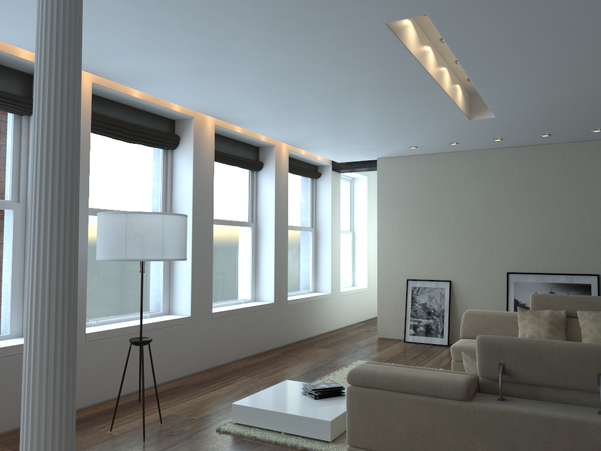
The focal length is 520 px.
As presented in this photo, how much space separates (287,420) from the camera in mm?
4016

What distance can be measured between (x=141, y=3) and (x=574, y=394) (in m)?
3.48

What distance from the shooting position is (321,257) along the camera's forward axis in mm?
9483

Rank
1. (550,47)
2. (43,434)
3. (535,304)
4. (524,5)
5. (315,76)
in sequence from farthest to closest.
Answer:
(535,304)
(315,76)
(550,47)
(524,5)
(43,434)

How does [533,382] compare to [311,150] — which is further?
[311,150]

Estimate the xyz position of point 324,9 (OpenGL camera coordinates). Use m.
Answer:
(0.16, 1.39, -3.35)

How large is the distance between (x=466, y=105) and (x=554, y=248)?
2773 millimetres

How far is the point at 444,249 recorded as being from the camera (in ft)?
26.7

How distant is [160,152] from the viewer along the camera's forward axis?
242 inches

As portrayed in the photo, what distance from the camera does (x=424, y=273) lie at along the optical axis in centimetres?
828

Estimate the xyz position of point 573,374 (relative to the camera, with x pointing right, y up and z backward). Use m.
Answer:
(1.50, -0.82, -2.86)

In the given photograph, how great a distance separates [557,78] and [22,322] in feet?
17.1

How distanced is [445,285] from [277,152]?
130 inches

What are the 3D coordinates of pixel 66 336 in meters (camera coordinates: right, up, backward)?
(-0.83, -0.39, -1.84)

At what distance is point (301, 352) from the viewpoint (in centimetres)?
739

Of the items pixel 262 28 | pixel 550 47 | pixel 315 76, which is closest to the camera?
pixel 262 28

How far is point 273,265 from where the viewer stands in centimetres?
767

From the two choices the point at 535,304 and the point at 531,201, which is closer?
the point at 535,304

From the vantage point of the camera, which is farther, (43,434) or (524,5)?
(524,5)

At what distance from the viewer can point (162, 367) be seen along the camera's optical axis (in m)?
5.60

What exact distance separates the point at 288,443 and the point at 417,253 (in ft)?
16.5

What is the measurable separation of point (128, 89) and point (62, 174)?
3714 millimetres

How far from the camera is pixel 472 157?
800cm
